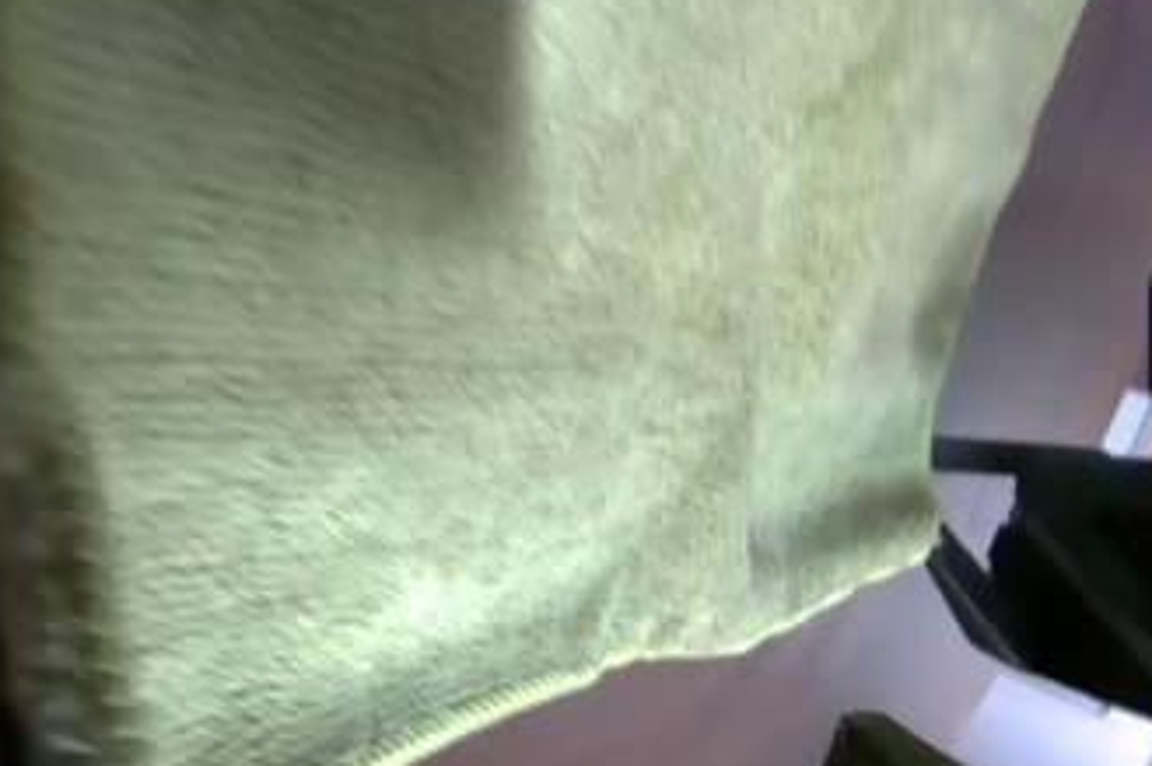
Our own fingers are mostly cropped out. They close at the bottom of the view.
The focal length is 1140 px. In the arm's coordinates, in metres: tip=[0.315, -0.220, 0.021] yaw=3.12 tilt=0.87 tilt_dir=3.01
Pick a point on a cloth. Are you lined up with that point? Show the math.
Cloth: at (505, 40)
Spot straight below the gripper: (187, 605)
Offset right in the image: about 0.049 m
Offset up in the image: about 0.045 m
Image right, in the arm's axes = (cos(yaw), sin(yaw)) = (cos(3.12), sin(3.12)) = (-1.000, 0.022)
Image up, in the arm's axes = (-sin(yaw), cos(yaw)) = (-0.022, -1.000)
Move = offset right * image right + offset up * image up = 0.049 * (-1.000, 0.022) + 0.045 * (-0.022, -1.000) = (-0.050, -0.044) m
Goal = tip + move = (0.315, -0.220) + (-0.050, -0.044) = (0.265, -0.264) m
Length of the move = sqrt((-0.050)^2 + (-0.044)^2) = 0.067 m
Lined up (within 0.02 m)? 0.067 >= 0.02, so no
